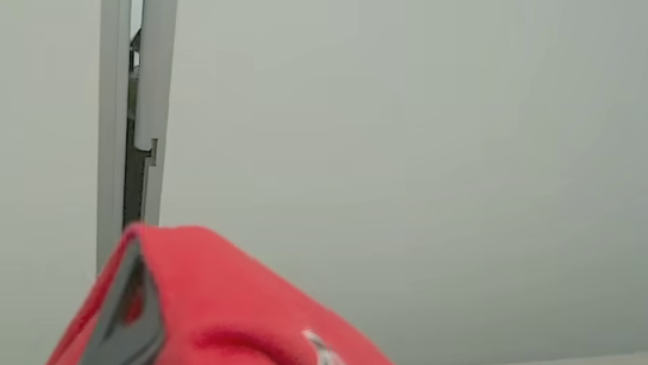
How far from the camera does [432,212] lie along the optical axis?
2.805 ft

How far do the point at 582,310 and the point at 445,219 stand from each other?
0.39m

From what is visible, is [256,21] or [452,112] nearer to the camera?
[256,21]

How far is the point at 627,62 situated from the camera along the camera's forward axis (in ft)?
2.92

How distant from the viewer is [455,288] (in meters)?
0.94

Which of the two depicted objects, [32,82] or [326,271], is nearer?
[32,82]

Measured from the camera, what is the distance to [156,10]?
0.59 metres

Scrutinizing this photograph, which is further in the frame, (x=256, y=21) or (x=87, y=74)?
(x=256, y=21)

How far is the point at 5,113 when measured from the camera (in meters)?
0.55

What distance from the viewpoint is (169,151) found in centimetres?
65.2

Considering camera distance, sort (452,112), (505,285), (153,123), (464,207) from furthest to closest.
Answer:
(505,285) → (464,207) → (452,112) → (153,123)

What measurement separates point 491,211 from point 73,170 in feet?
1.93

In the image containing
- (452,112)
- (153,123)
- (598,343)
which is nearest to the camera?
(153,123)

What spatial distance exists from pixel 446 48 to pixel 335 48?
14.3 centimetres

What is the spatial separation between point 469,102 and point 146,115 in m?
0.41

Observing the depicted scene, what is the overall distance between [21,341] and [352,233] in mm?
455

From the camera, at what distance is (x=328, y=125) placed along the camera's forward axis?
728mm

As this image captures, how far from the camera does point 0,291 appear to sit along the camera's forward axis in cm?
61.6

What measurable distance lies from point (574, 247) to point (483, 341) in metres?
0.20

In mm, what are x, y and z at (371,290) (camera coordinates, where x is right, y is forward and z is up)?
(65, 873, -156)

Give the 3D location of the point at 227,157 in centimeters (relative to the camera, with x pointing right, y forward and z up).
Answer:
(-11.3, 68.7, 3.0)

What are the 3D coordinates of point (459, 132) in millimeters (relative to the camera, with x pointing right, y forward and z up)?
(167, 818, 63)

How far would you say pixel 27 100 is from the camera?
557mm
